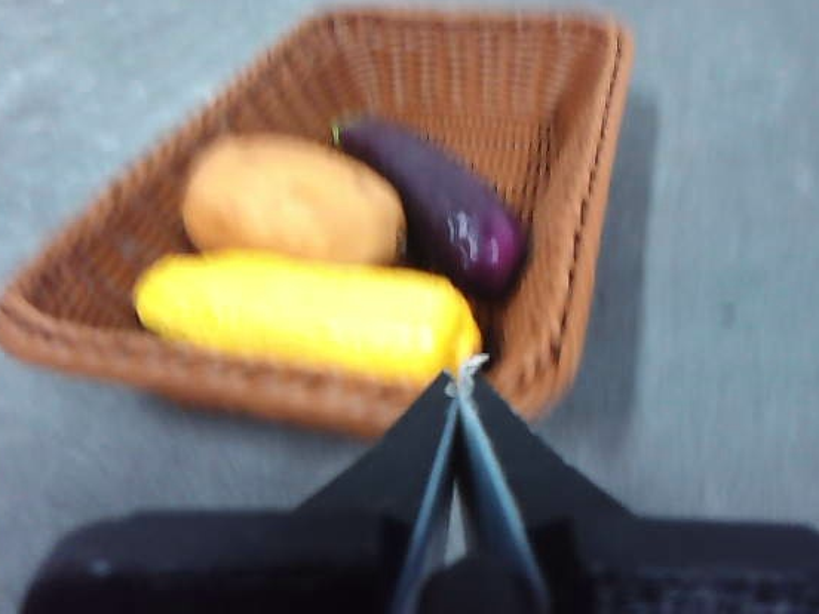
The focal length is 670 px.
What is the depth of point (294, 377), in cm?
18.5
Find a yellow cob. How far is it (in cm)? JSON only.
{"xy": [300, 316], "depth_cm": 22.3}
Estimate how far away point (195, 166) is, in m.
0.30
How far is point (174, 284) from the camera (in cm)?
24.5
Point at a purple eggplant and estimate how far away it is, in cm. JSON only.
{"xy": [442, 202], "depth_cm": 27.1}
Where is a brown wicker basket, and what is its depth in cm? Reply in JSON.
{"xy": [568, 95], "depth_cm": 38.3}
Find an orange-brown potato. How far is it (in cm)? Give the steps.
Pixel: (291, 199)
Endpoints: (182, 188), (401, 206)
Span in pixels = sqrt((401 - 182)**2 + (206 - 188)**2) = 220 px
Physical span ~ 8.7 cm
Depth = focal length * physical span / span in pixels = 670 * 8.7 / 220 = 26.5 cm
